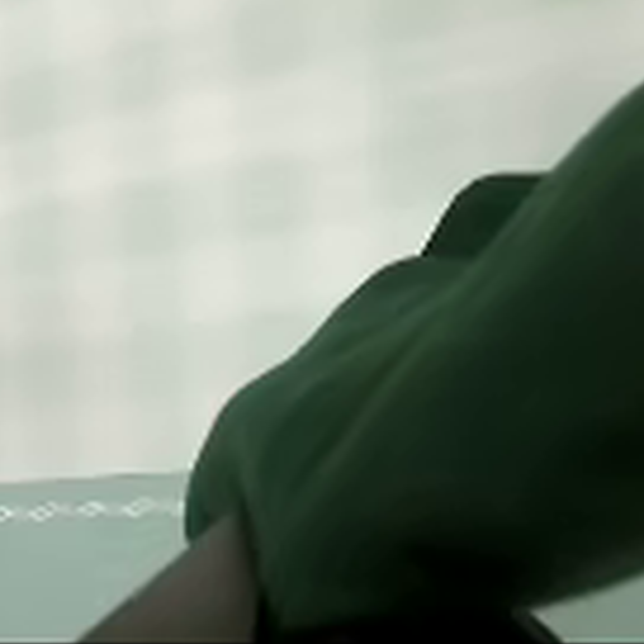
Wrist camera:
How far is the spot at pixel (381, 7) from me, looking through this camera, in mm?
The camera is separated from the spot at pixel (381, 7) by 522mm.

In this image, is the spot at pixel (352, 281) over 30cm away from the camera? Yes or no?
yes

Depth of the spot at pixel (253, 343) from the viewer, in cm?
Relative to the camera, the spot at pixel (253, 343) sits at a depth of 56.7cm.

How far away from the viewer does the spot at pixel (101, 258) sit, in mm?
The distance from the camera to the spot at pixel (101, 258) is 608mm.

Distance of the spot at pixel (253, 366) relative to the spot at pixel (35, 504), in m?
Taking depth into account, the spot at pixel (35, 504) and the spot at pixel (253, 366) are 0.174m apart.

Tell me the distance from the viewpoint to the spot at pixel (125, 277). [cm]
The spot at pixel (125, 277) lies at roughly 60.1cm from the camera.

